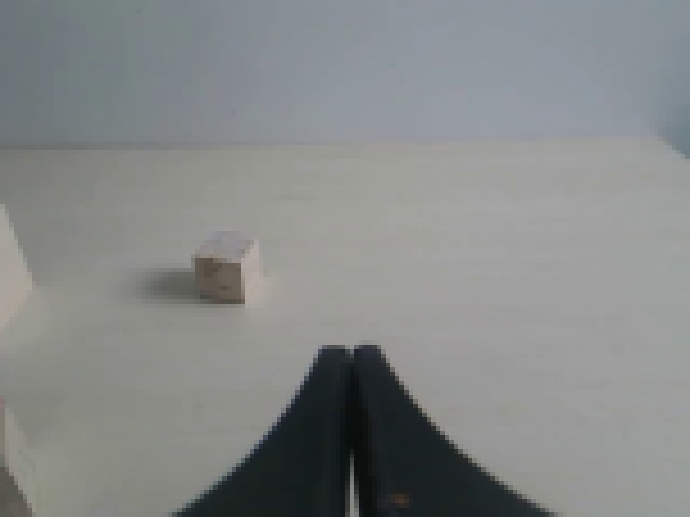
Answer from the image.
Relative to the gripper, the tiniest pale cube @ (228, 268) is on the left.
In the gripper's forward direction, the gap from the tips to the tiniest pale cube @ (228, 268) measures 26.8 cm.
